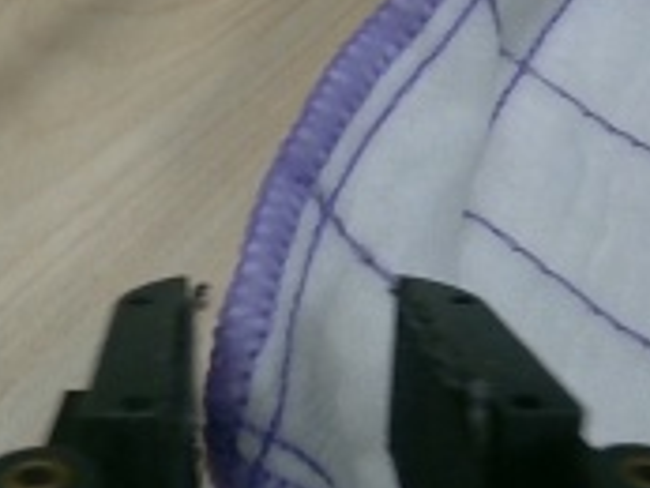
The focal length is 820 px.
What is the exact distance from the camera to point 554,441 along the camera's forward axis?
0.074 metres

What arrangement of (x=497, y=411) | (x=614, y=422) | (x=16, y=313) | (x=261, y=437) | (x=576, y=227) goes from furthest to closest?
(x=576, y=227), (x=614, y=422), (x=16, y=313), (x=261, y=437), (x=497, y=411)

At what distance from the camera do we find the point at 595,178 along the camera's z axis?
180mm

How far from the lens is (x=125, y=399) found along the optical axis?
74 mm

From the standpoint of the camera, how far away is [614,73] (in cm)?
19.9

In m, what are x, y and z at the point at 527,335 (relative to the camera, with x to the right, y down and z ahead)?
(0.037, 0.017, 0.154)

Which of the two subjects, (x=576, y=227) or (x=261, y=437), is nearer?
(x=261, y=437)

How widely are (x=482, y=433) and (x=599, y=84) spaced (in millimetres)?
140

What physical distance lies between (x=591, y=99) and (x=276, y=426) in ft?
0.403

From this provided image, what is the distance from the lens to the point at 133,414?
71 millimetres

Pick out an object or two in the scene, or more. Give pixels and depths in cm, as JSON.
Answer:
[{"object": "hem", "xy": [249, 302], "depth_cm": 10.4}]

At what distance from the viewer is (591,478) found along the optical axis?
7.0cm

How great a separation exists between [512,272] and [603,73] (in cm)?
6.4

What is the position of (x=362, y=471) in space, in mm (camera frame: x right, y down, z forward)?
(5, 31, 113)

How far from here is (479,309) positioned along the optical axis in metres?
0.095

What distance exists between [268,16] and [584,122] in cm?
7.3

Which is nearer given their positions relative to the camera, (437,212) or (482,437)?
(482,437)

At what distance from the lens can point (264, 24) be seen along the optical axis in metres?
0.176
